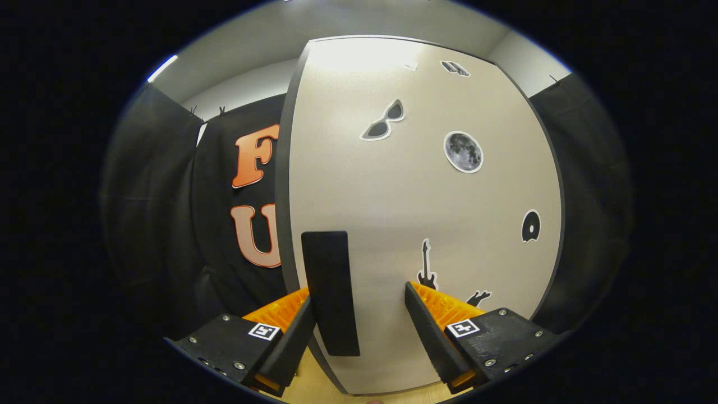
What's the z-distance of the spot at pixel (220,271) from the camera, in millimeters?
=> 637 millimeters from the camera.
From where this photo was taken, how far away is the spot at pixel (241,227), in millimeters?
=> Depth: 667 millimeters.
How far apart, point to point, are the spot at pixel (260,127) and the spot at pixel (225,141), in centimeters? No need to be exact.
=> That's roughly 22 centimeters.
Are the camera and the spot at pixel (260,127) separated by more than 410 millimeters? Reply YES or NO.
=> YES
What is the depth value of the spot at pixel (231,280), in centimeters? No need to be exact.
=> Estimated at 66 centimeters.
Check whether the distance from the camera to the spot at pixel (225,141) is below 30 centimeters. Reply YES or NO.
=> NO
